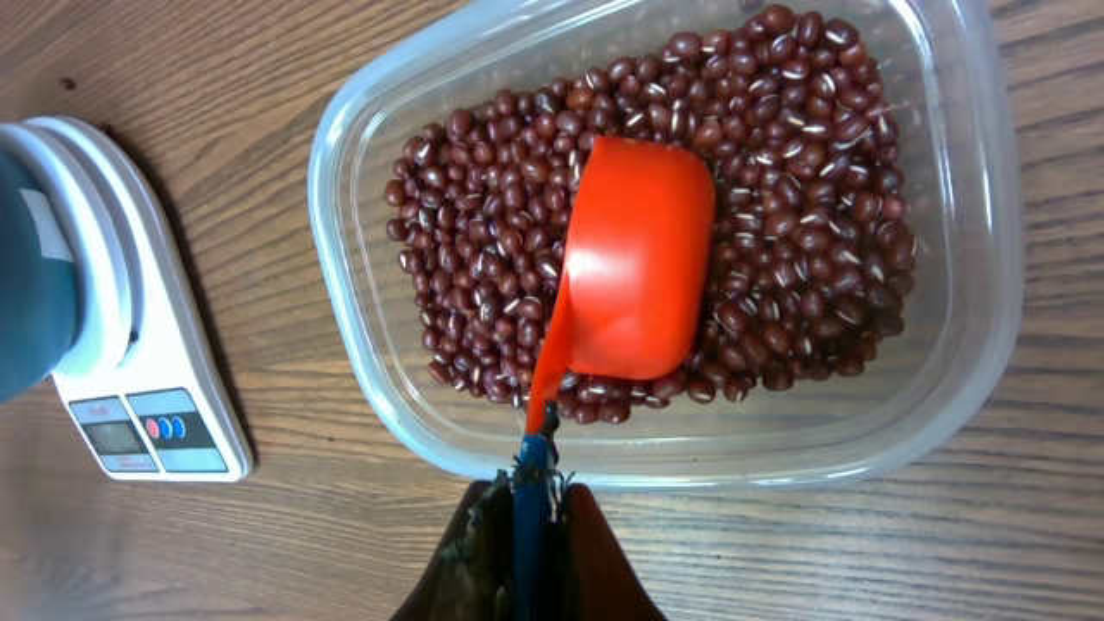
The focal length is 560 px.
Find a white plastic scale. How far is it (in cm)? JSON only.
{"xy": [135, 376], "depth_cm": 32.0}
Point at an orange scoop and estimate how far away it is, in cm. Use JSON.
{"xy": [623, 325], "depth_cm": 13.4}
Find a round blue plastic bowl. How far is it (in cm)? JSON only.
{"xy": [37, 276], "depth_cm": 26.4}
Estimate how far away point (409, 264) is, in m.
0.167
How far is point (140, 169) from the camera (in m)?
0.309
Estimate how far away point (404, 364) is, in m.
0.170
